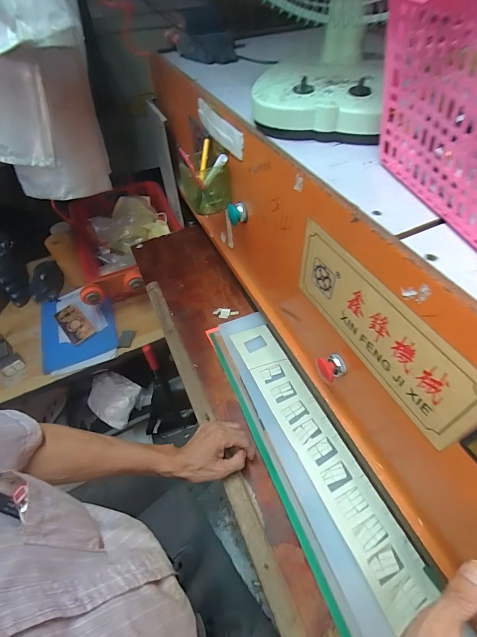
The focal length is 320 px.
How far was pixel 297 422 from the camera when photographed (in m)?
0.56

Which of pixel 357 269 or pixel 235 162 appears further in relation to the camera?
pixel 235 162

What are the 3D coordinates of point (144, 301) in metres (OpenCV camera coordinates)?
(-0.335, -0.059, 1.146)

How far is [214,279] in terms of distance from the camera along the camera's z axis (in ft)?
2.83

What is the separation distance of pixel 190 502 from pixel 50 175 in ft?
4.23

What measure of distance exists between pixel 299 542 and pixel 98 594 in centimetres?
32.7

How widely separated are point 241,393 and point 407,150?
1.534 feet

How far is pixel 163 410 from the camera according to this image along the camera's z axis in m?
1.42

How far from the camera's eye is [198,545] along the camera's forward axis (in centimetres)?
128.7

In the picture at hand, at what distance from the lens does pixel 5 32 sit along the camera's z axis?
0.44 m

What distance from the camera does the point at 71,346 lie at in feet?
3.33

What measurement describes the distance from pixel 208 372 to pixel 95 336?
1.738ft

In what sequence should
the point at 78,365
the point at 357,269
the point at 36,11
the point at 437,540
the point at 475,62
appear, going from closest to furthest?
the point at 475,62 → the point at 357,269 → the point at 437,540 → the point at 36,11 → the point at 78,365

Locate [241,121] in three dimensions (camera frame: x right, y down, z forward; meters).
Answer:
(0.004, -0.299, 0.491)

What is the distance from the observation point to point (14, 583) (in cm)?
21.7

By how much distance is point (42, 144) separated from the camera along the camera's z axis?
0.65 metres

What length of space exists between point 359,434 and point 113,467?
36.4 cm

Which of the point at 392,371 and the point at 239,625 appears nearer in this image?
the point at 392,371

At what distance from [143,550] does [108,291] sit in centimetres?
86.8

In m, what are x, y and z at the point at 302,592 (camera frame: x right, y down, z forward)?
(0.092, 0.392, 0.460)

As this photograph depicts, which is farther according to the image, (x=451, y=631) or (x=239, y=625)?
(x=239, y=625)

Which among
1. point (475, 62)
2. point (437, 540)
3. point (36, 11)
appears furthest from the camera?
point (36, 11)

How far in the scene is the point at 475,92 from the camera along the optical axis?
231mm
